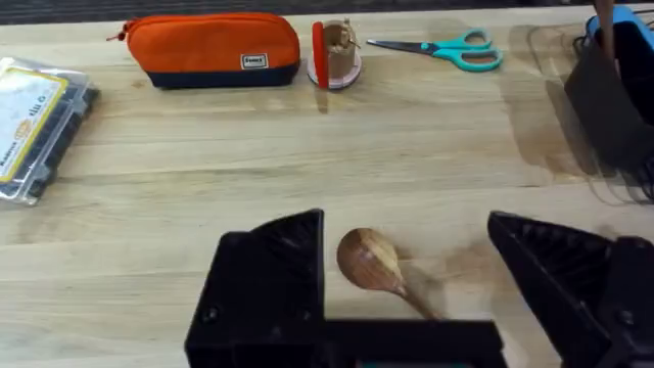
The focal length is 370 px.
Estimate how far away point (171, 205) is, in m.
0.49
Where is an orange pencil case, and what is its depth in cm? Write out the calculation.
Position in the image: (235, 49)
Opposite edges: (131, 52), (299, 48)
Size in the image = √((299 − 131)² + (52 − 48)²) = 168 px
Physical size ≈ 22.9 cm
Distance = focal length × physical size ÷ size in the image = 370 × 22.9 ÷ 168 = 50.4 cm
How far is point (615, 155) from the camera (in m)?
0.46
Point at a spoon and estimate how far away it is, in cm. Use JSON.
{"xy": [366, 256], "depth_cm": 46.7}
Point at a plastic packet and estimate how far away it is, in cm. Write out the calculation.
Position in the image: (48, 93)
Opposite edges: (49, 66), (49, 183)
Size in the image = 183 − 66 = 117 px
Physical size ≈ 16.7 cm
Distance = focal length × physical size ÷ size in the image = 370 × 16.7 ÷ 117 = 52.8 cm
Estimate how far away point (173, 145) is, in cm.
52.5
